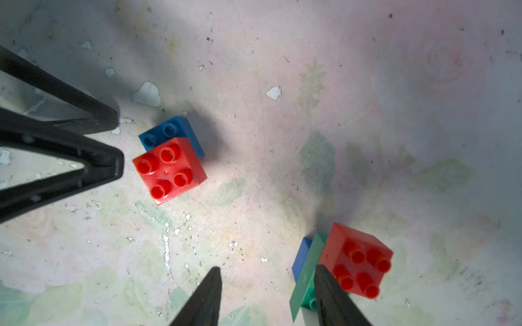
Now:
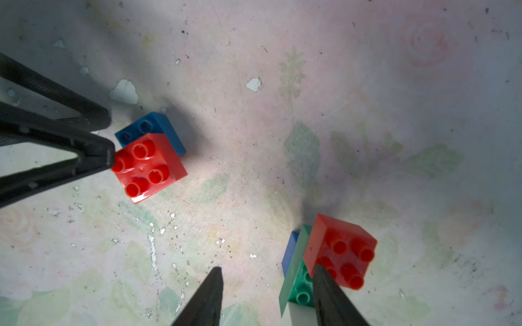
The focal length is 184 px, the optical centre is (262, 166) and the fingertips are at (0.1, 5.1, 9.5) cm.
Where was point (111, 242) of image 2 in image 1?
[126, 240]
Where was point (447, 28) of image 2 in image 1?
[463, 48]
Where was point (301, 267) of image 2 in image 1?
[314, 273]
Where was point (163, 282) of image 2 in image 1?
[175, 282]
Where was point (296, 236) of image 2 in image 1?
[309, 243]
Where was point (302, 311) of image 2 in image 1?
[313, 316]
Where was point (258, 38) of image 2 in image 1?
[281, 48]
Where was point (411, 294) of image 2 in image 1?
[417, 304]
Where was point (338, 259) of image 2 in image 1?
[355, 269]
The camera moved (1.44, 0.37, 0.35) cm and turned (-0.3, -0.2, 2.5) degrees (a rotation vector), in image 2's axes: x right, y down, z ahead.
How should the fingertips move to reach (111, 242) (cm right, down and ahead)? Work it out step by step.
In image 1: (126, 240)
Lens distortion: small
Corrected for the turn = (126, 240) rotated by (0.3, 0.2, -2.5) degrees = (131, 245)
Shift in x = 131 - 111 = 20 px
Pixels from centre = 131 - 262 = -131 px
Depth = (focal length * move right - pixels from centre * move ahead) / shift = (184 * 1.44 - (-131) * 0.35) / 20 = (264.96 - (-45.85)) / 20 = 310.81 / 20 = 15.5 cm
Right of the camera ≈ -12.8 cm
Down from the camera ≈ 6.1 cm
Offset = (right, down, depth) - fingertips = (-12.8, 6.1, 15.5) - (0.1, 5.1, 9.5) = (-12.9, 1.0, 6.0) cm
Between the fingers? no
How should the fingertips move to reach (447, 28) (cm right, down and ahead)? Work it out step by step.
In image 1: (463, 48)
Lens distortion: small
Corrected for the turn = (463, 48) rotated by (0.3, 0.2, -2.5) degrees = (460, 37)
Shift in x = 460 - 447 = 13 px
Pixels from centre = 460 - 262 = 198 px
Depth = (focal length * move right - pixels from centre * move ahead) / shift = (184 * 1.44 - 198 * 0.35) / 13 = (264.96 - 69.3) / 13 = 195.66 / 13 = 15.1 cm
Right of the camera ≈ 15.2 cm
Down from the camera ≈ -10.6 cm
Offset = (right, down, depth) - fingertips = (15.2, -10.6, 15.1) - (0.1, 5.1, 9.5) = (15.1, -15.7, 5.6) cm
Between the fingers? no
